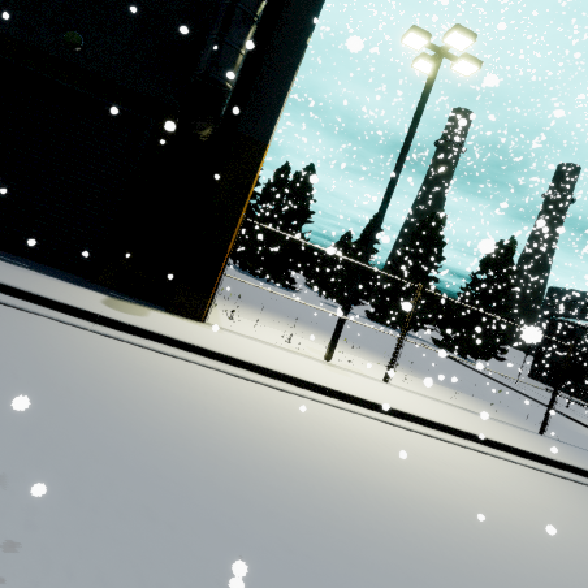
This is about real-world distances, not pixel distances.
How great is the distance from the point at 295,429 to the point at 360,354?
35.4 ft

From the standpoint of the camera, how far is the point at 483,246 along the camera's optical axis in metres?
2.71

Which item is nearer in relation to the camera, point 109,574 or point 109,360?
point 109,574

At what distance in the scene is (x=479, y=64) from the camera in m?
11.7

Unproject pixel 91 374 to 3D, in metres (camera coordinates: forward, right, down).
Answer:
(6.06, -2.90, 1.12)

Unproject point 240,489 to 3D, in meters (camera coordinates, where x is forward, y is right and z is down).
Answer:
(4.67, -0.58, 2.07)

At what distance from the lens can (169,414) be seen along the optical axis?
227 inches

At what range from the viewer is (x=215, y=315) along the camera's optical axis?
1272 cm

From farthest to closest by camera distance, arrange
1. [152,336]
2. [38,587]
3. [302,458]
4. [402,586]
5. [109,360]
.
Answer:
[152,336]
[109,360]
[302,458]
[402,586]
[38,587]

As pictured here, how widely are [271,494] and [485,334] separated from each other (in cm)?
4095

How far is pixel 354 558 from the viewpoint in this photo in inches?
169

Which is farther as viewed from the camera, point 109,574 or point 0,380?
point 0,380

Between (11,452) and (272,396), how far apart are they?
192 inches

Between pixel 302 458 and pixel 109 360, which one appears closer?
pixel 302 458

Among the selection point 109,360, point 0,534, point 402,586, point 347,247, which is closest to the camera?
point 0,534

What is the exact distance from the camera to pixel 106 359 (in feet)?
22.2

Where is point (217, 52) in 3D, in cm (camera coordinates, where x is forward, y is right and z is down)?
(855, -165, -525)

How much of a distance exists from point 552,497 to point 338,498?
19.3ft

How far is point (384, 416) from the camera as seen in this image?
9.49 m

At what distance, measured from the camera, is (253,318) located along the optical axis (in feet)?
52.8

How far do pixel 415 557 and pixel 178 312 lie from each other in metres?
7.67

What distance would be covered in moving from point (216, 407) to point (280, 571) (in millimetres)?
3121

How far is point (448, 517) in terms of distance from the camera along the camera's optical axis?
238 inches
